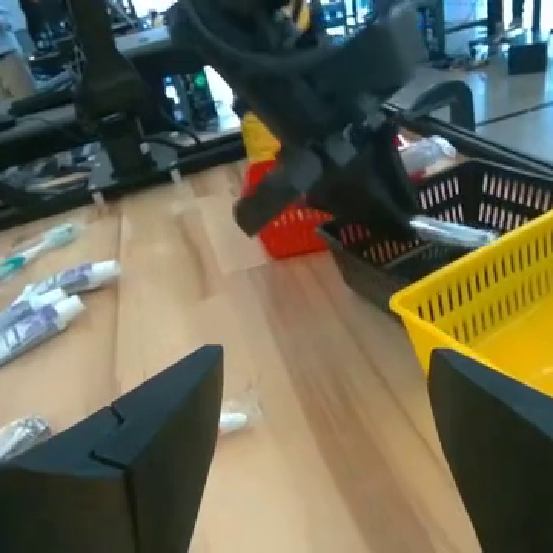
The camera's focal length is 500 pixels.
1. Measured only along the gripper's pointing direction, how far away from the fingertips is the white cap @ (69, 307)? Spell it out.
Two hundred seventy-nine millimetres.
2. side-to-side offset of the white cap @ (69, 307) from fingertips
Spell it out.
Left one hundred ninety-two millimetres.
